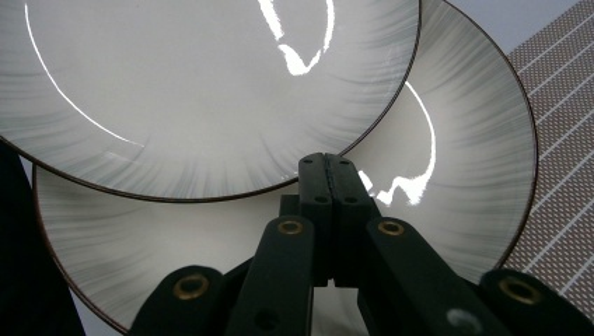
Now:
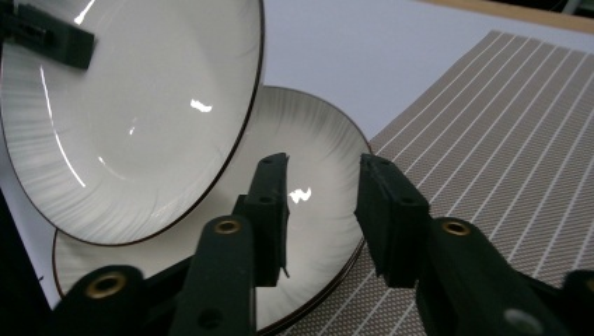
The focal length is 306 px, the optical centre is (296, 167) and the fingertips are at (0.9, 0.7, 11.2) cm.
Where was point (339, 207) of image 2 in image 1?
[455, 171]
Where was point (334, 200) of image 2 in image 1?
[447, 158]
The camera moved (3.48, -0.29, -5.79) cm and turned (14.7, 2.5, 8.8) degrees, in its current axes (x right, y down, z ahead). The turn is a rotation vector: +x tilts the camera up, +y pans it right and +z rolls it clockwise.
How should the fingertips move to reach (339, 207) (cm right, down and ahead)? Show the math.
Match in image 1: (455, 171)
Lens distortion: small
With the camera's turn undone = (455, 171) rotated by (-14.7, -2.5, -8.8) degrees = (447, 226)
Parallax in x = 447 - 339 = 108 px
Pixels from centre = 447 - 296 = 151 px
Depth = (focal length * move right - pixels from centre * move ahead) / parallax = (306 * 3.48 - 151 * (-5.79)) / 108 = (1064.88 - (-874.29)) / 108 = 1939.17 / 108 = 18.0 cm
Right of the camera = (x - centre x) * depth / focal length = (339 - 296) * 18.0 / 306 = 2.5 cm
Down from the camera = (y - centre y) * depth / focal length = (207 - 167) * 18.0 / 306 = 2.4 cm
From the fingertips = (right, down, depth) - fingertips = (2.5, 2.4, 18.0) - (0.9, 0.7, 11.2) = (1.6, 1.7, 6.8) cm
Between the fingers? no
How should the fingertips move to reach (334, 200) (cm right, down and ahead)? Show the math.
Match in image 1: (447, 158)
Lens distortion: small
With the camera's turn undone = (447, 158) rotated by (-14.7, -2.5, -8.8) degrees = (436, 215)
Parallax in x = 436 - 334 = 102 px
Pixels from centre = 436 - 296 = 140 px
Depth = (focal length * move right - pixels from centre * move ahead) / parallax = (306 * 3.48 - 140 * (-5.79)) / 102 = (1064.88 - (-810.6)) / 102 = 1875.48 / 102 = 18.4 cm
Right of the camera = (x - centre x) * depth / focal length = (334 - 296) * 18.4 / 306 = 2.3 cm
Down from the camera = (y - centre y) * depth / focal length = (200 - 167) * 18.4 / 306 = 2.0 cm
From the fingertips = (right, down, depth) - fingertips = (2.3, 2.0, 18.4) - (0.9, 0.7, 11.2) = (1.4, 1.3, 7.2) cm
Between the fingers? no
